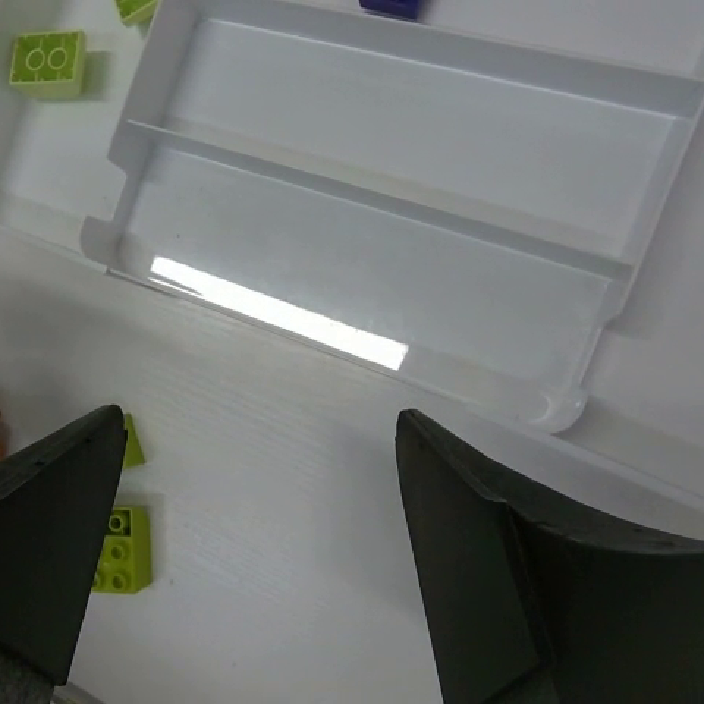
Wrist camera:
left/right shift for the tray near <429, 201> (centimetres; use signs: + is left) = -8.1
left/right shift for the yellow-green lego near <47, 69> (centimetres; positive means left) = 13.8
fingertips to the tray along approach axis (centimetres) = 16.6
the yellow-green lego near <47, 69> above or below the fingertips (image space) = above
